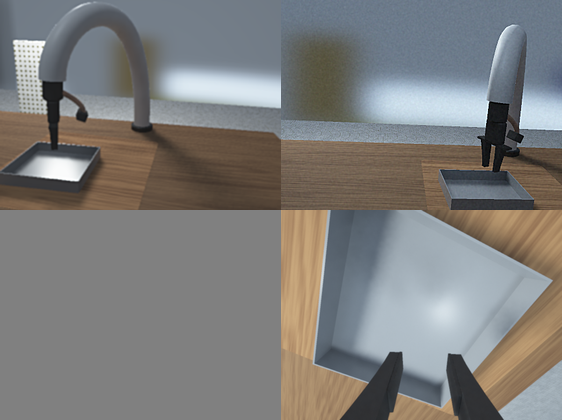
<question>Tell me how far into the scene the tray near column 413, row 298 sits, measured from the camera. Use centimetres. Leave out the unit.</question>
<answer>15.3</answer>
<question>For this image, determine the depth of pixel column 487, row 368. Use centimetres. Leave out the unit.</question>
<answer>19.4</answer>
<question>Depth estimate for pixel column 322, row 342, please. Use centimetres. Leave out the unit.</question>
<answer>16.2</answer>
